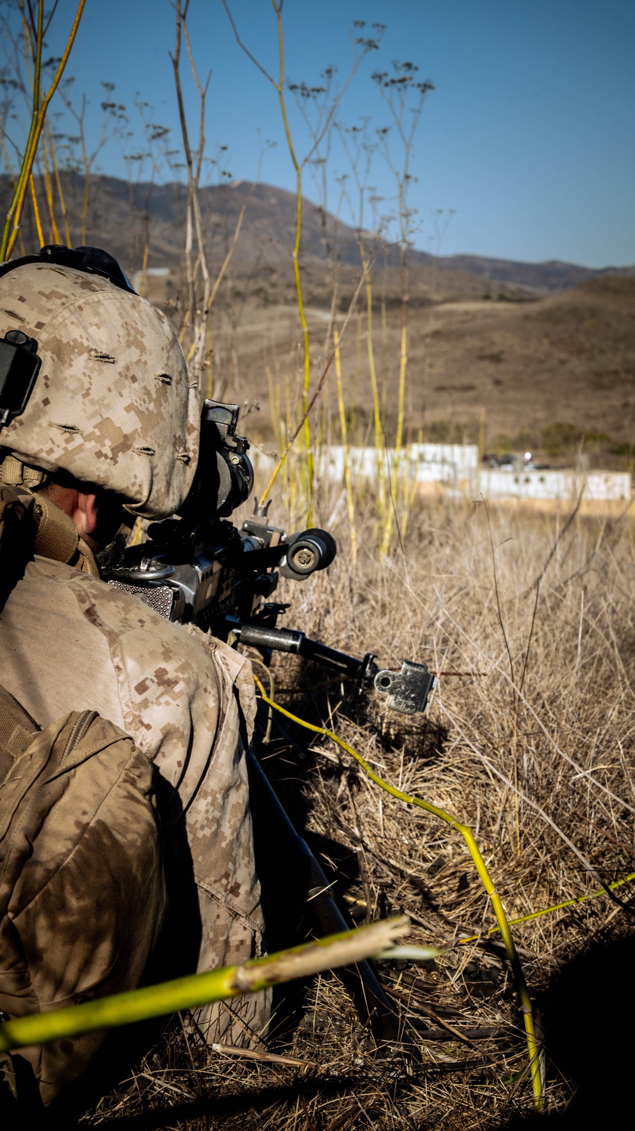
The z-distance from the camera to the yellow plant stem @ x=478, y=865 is 84.3 centimeters.
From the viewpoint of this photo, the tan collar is 79.6 centimeters away.
